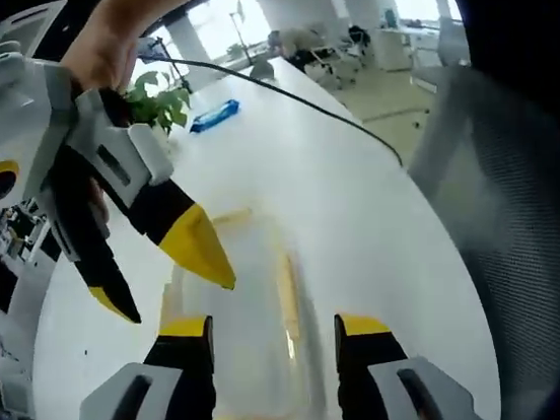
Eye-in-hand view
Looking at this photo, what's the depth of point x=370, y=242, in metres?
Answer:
0.216 m.
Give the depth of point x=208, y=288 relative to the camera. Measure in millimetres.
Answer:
It's 242 mm away.
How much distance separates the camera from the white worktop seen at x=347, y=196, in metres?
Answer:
Somewhere near 0.269 m.
